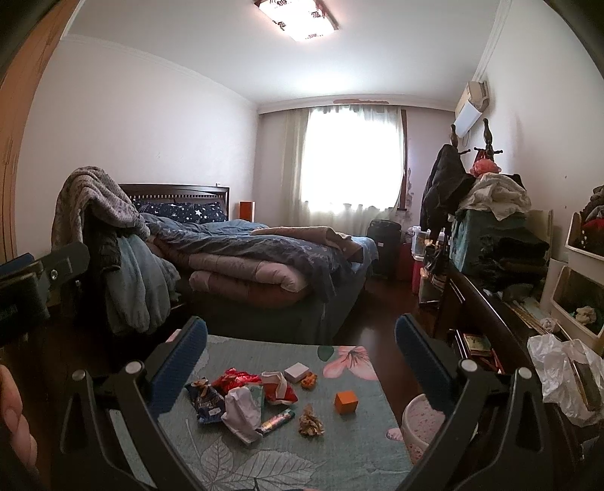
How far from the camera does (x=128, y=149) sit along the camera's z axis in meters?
1.663

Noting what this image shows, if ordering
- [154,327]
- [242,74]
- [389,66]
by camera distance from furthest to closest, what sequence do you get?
[242,74] > [389,66] > [154,327]

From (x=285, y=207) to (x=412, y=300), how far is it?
2309 mm

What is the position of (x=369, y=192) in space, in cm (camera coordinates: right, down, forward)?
(92.1, -81.9, 308.3)

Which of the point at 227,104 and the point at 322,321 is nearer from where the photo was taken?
the point at 322,321

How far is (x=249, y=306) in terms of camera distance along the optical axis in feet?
2.825

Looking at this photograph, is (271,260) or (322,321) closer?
(271,260)

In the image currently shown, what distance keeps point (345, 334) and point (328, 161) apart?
8.206 ft

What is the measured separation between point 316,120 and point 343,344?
10.273 feet

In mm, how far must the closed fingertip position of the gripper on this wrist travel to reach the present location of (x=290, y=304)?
700

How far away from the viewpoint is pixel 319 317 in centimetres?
88.7

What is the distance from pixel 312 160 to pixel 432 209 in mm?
2254

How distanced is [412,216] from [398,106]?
163.2cm

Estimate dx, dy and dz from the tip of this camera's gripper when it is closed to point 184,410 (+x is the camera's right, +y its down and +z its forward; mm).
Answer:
(-232, 276, 201)

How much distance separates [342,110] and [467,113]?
188.0 centimetres

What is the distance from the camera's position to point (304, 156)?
3.343 m

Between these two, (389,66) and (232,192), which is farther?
(232,192)

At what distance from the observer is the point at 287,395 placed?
0.388 metres

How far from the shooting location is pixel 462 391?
5.2 cm

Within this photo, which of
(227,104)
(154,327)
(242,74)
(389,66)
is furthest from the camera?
(227,104)

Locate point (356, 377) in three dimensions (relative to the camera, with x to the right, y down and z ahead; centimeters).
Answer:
(12.7, 30.2, 48.8)

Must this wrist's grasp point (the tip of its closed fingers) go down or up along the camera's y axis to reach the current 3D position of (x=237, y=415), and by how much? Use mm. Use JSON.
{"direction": "down", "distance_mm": 238}

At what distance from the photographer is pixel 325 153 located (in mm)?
3221

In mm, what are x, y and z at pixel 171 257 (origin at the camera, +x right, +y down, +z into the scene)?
(-683, 34, 1068)

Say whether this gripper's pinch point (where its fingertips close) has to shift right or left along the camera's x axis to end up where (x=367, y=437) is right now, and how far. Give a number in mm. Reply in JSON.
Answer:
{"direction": "right", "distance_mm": 116}

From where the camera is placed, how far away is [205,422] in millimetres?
302

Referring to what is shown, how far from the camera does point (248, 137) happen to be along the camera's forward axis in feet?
11.149
